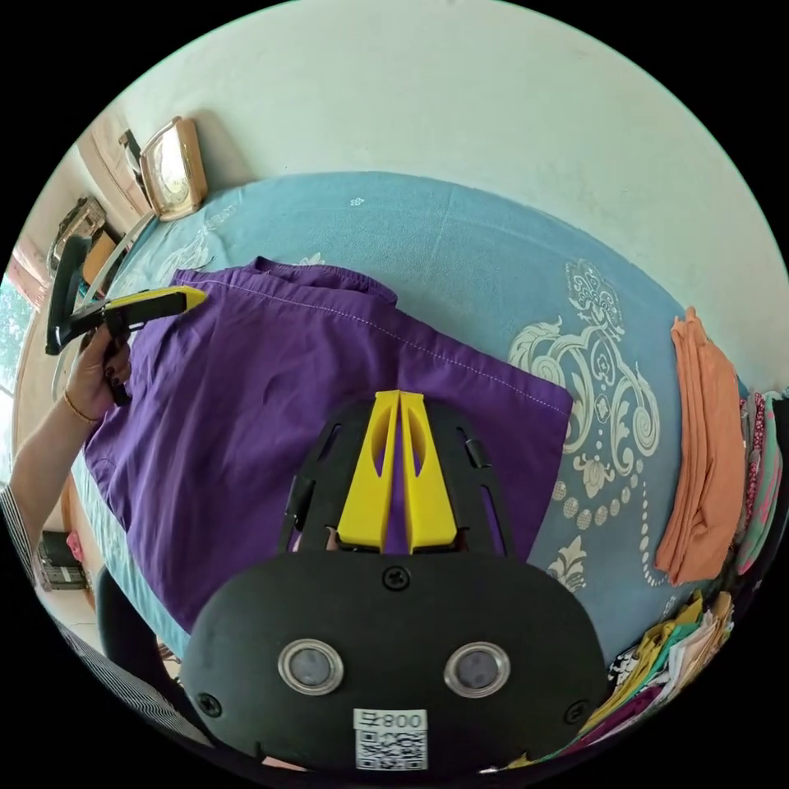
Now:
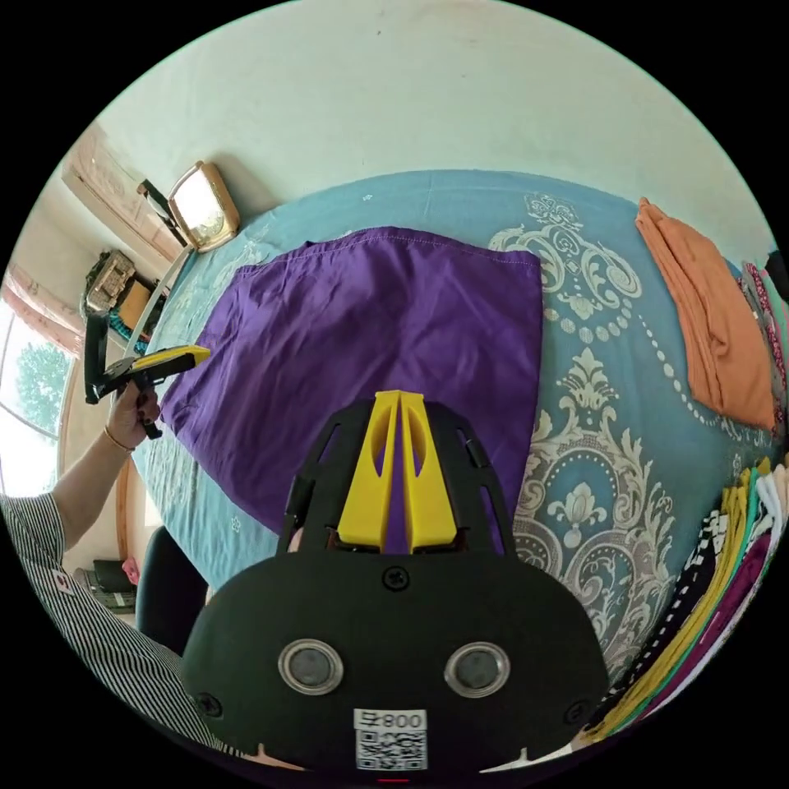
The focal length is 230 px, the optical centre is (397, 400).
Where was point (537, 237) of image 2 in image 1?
[574, 348]
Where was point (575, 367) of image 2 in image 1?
[557, 561]
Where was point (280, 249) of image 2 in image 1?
[228, 255]
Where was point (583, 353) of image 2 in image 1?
[572, 543]
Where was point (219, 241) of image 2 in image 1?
[181, 212]
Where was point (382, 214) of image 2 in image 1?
[370, 237]
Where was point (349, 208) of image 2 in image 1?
[328, 213]
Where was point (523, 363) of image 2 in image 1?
hidden
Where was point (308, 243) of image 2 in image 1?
[259, 263]
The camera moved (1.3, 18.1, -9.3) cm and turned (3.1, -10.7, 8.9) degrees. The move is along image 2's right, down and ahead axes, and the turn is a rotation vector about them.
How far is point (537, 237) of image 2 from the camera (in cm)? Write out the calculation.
Match in image 1: (574, 348)
Lens distortion: too large to triangulate
Estimated depth ≈ 28.2 cm
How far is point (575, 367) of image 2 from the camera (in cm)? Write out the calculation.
Match in image 1: (557, 561)
Lens distortion: too large to triangulate
Estimated depth ≈ 21.7 cm
